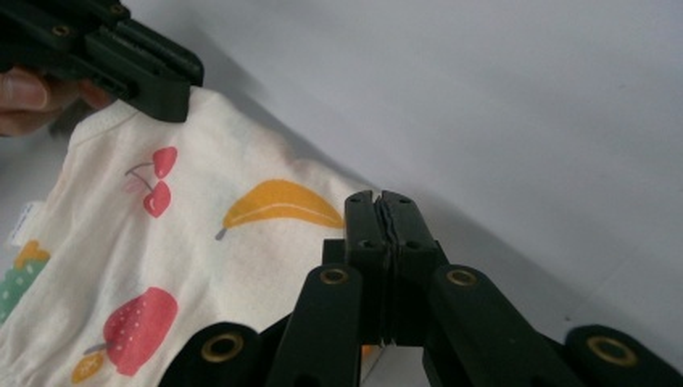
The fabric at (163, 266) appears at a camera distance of 13.9 centimetres.
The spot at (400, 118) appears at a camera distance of 13.7 centimetres.
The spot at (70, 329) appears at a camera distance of 14.2 centimetres.
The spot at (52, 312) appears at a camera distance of 14.0 centimetres.
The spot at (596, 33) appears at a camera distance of 12.2 centimetres.
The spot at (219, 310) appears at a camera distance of 11.6 centimetres.
